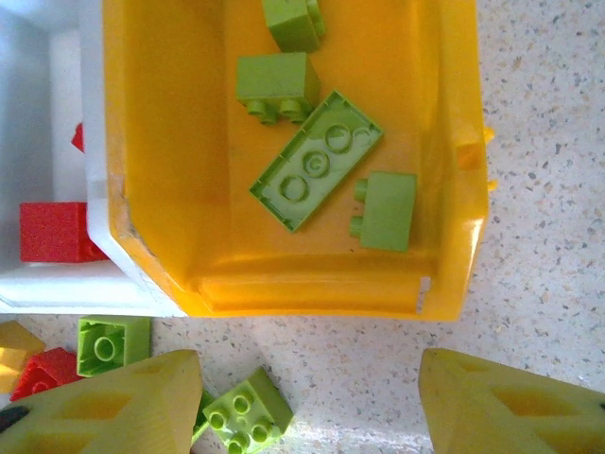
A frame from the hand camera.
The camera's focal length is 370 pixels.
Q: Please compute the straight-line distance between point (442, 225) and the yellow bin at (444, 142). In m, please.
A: Approximately 0.025 m
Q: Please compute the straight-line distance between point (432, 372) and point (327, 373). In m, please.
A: Approximately 0.114 m
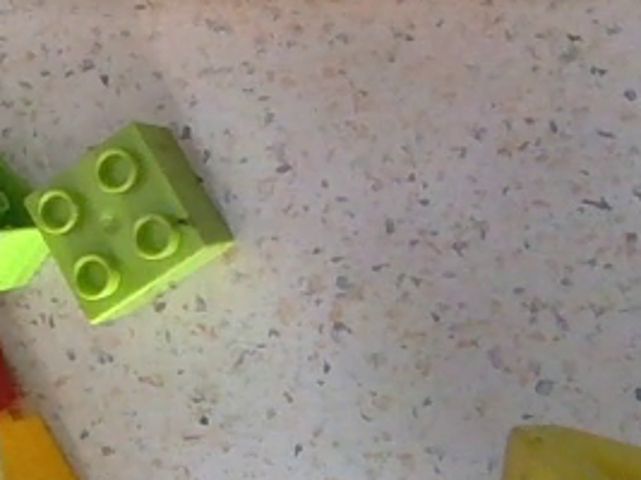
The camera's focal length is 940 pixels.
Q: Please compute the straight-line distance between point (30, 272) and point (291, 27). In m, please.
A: Approximately 0.084 m
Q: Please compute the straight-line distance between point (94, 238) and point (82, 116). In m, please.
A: Approximately 0.037 m
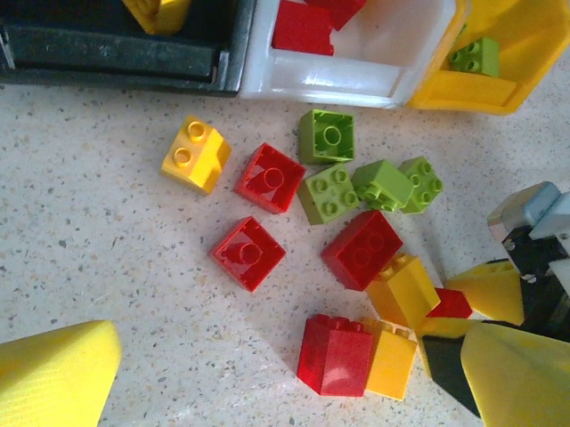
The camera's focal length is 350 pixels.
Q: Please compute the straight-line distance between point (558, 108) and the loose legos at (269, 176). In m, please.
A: Approximately 0.359 m
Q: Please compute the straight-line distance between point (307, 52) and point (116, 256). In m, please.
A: Approximately 0.164 m
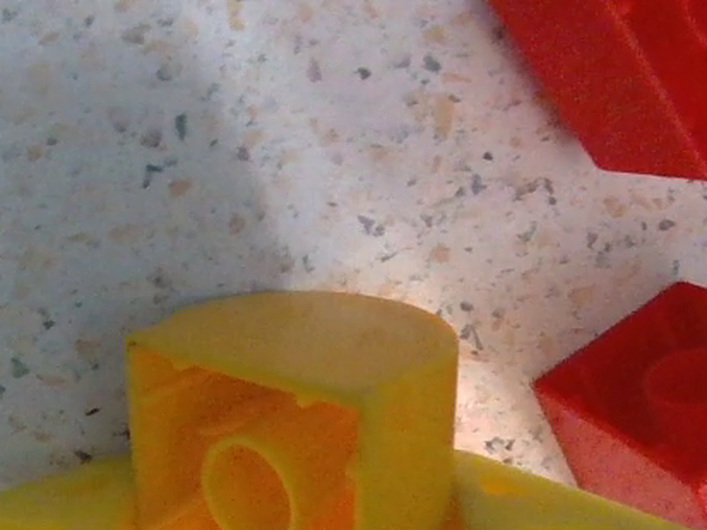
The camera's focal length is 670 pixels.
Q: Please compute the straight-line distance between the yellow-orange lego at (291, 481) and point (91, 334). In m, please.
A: Approximately 0.033 m
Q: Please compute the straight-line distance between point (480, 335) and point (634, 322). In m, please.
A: Approximately 0.027 m
